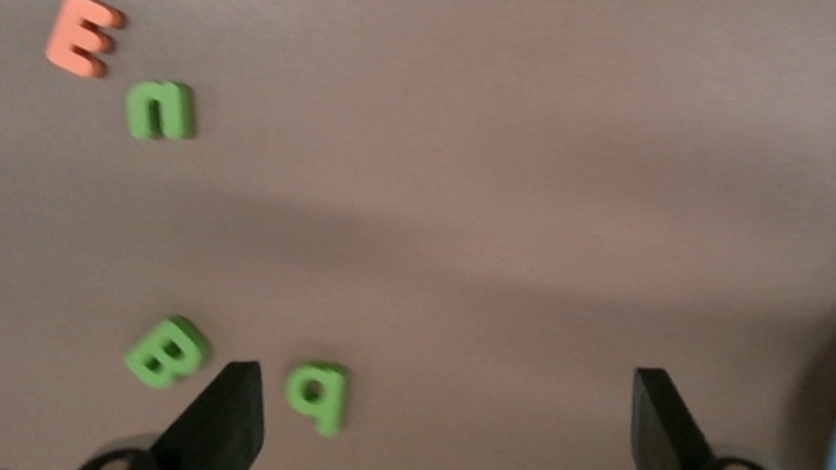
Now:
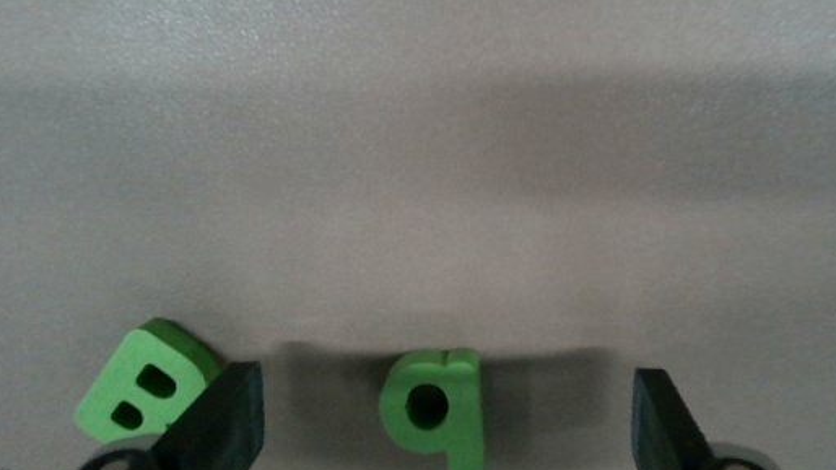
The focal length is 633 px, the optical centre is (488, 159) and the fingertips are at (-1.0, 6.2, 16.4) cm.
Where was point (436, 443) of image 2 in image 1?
[313, 410]
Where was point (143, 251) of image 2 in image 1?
[178, 277]
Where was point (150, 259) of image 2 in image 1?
[180, 282]
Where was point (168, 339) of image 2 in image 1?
[182, 327]
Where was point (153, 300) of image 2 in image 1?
[178, 304]
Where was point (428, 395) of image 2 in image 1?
[315, 386]
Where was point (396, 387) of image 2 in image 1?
[297, 378]
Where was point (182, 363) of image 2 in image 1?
[188, 343]
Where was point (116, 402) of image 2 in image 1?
[149, 356]
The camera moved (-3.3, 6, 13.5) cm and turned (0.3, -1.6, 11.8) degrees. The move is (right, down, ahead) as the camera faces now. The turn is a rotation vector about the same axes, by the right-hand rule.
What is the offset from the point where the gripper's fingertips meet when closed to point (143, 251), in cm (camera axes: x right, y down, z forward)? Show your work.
Same point in image 1: (178, 277)
Lens distortion: small
With the camera's turn undone = (178, 277) rotated by (-0.3, 1.6, -11.8) degrees = (230, 337)
Disparity in x = 230 - 143 = 87 px
Pixels from centre = 230 - 488 = -258 px
Depth = (focal length * move right - pixels from centre * move ahead) / disparity = (633 * (-3.3) - (-258) * 13.5) / 87 = (-2088.9 - (-3483)) / 87 = 1394.1 / 87 = 16.0 cm
Right of the camera = (x - centre x) * depth / focal length = (143 - 488) * 16.0 / 633 = -8.7 cm
Down from the camera = (y - centre y) * depth / focal length = (251 - 159) * 16.0 / 633 = 2.3 cm
From the fingertips = (right, down, depth) - fingertips = (-8.7, 2.3, 16.0) - (-1.0, 6.2, 16.4) = (-7.7, -3.9, -0.4) cm
Would closing now pinch that exact spot? no
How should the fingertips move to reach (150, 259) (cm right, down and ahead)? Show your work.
Same point in image 1: (180, 282)
Lens distortion: small
With the camera's turn undone = (180, 282) rotated by (-0.3, 1.6, -11.8) degrees = (233, 342)
Disparity in x = 233 - 150 = 83 px
Pixels from centre = 233 - 488 = -255 px
Depth = (focal length * move right - pixels from centre * move ahead) / disparity = (633 * (-3.3) - (-255) * 13.5) / 83 = (-2088.9 - (-3442.5)) / 83 = 1353.6 / 83 = 16.3 cm
Right of the camera = (x - centre x) * depth / focal length = (150 - 488) * 16.3 / 633 = -8.7 cm
Down from the camera = (y - centre y) * depth / focal length = (259 - 159) * 16.3 / 633 = 2.6 cm
From the fingertips = (right, down, depth) - fingertips = (-8.7, 2.6, 16.3) - (-1.0, 6.2, 16.4) = (-7.7, -3.6, -0.1) cm
Would closing now pinch that exact spot? no
